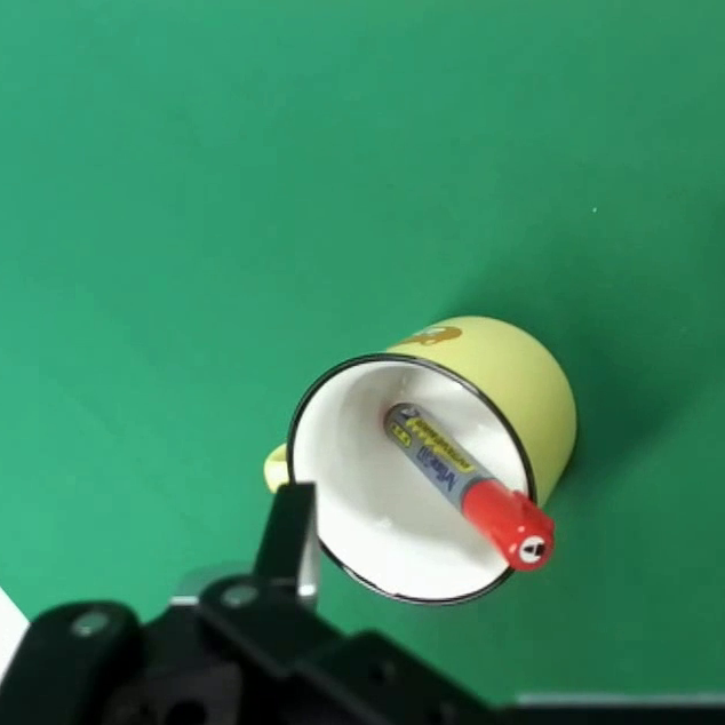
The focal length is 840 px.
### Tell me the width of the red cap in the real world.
2 cm.

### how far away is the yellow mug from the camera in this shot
29 cm.

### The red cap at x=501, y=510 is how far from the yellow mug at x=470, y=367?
5 cm.

